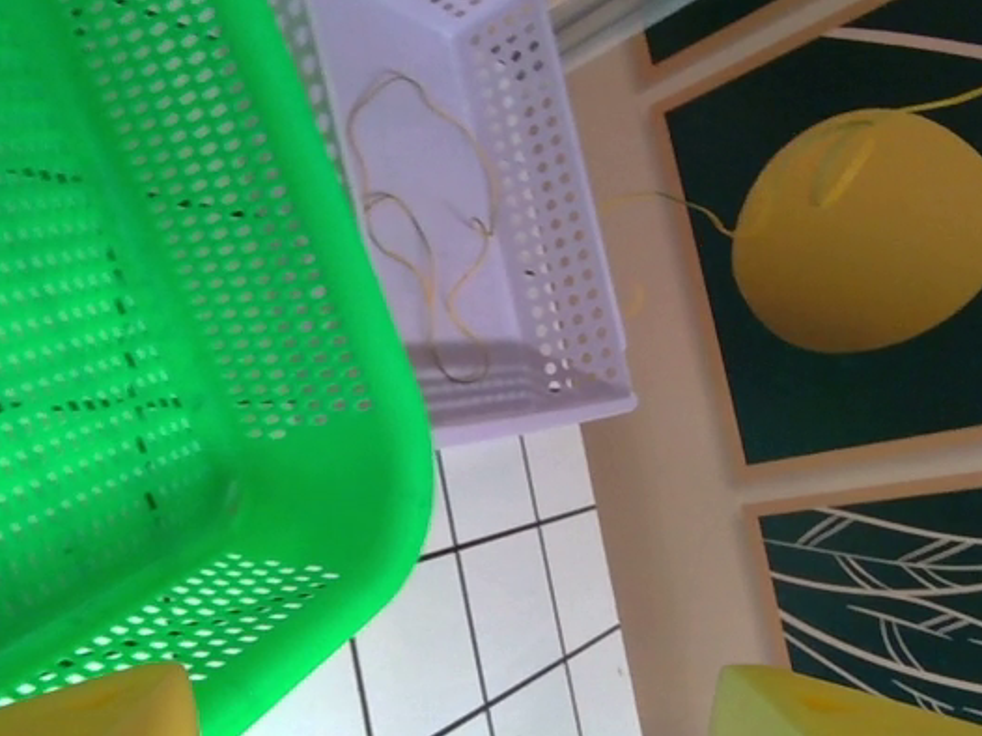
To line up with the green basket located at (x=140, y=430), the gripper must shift left.
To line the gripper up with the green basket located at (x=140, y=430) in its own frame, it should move 13 cm to the left and 7 cm down.
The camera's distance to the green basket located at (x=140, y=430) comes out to 32 cm.
